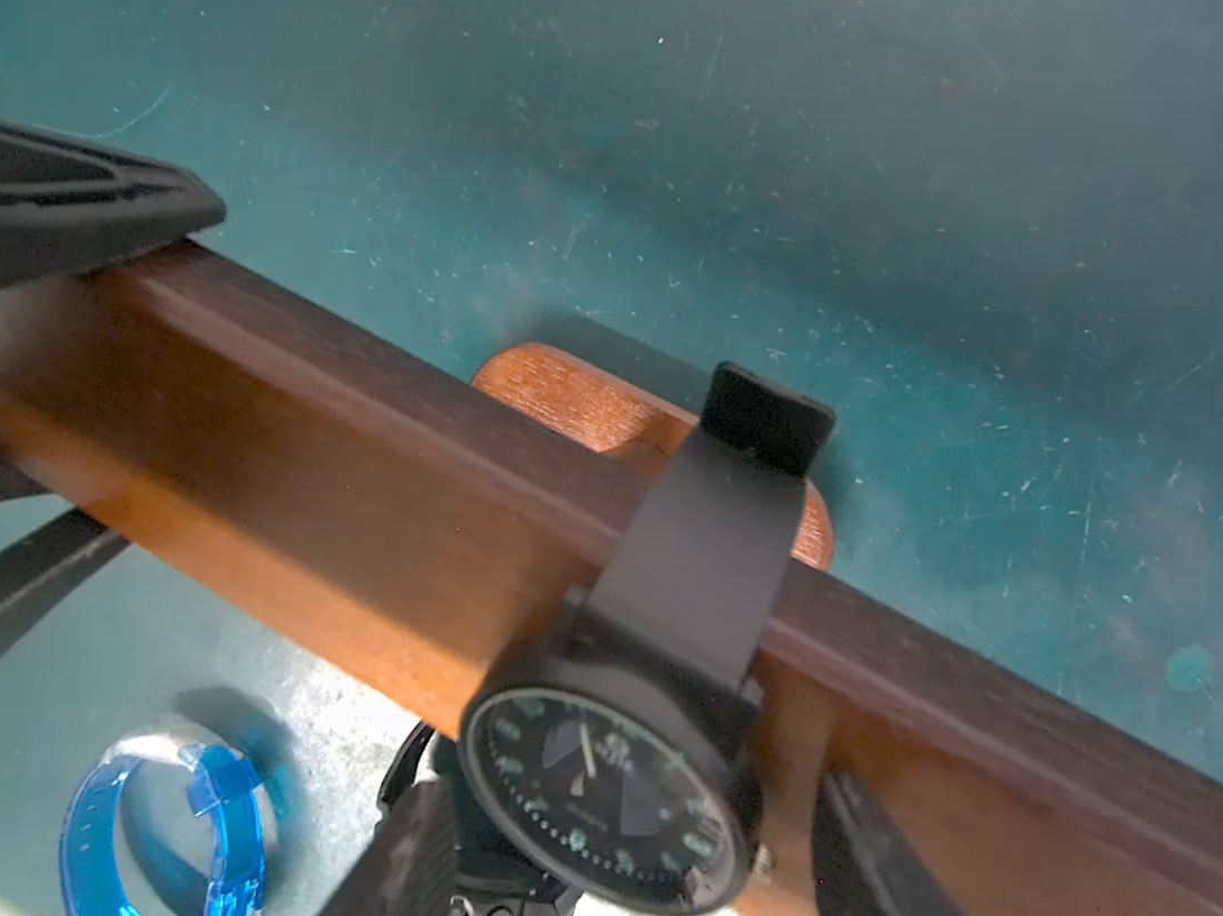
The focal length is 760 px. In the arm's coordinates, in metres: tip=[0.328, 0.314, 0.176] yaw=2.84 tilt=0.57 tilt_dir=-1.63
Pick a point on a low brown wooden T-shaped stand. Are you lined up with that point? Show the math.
Low brown wooden T-shaped stand: pixel (280, 459)
Where the gripper would land: (700, 596)
Offset right in the image ≈ -0.054 m
Offset up in the image ≈ 0.043 m
Image right, in the arm's axes = (cos(yaw), sin(yaw)) = (cos(2.84), sin(2.84)) = (-0.955, 0.297)
Image up, in the arm's axes = (-sin(yaw), cos(yaw)) = (-0.297, -0.955)
Move = offset right × image right + offset up × image up = -0.054 × (-0.955, 0.297) + 0.043 × (-0.297, -0.955) = (0.039, -0.057) m
Target = tip + move = (0.328, 0.314) + (0.039, -0.057) = (0.367, 0.257) m
Length of the move = √(0.039² + (-0.057)²) = 0.069 m
Lined up (within 0.02 m)? 0.069 ≥ 0.02, so no
